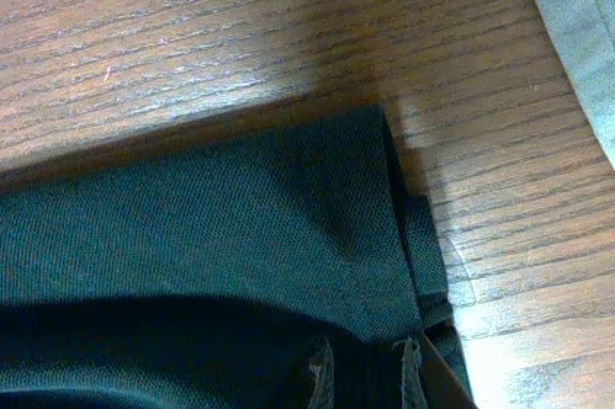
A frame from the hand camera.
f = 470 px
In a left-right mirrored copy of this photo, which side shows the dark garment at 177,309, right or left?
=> right
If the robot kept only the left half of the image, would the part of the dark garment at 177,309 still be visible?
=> yes
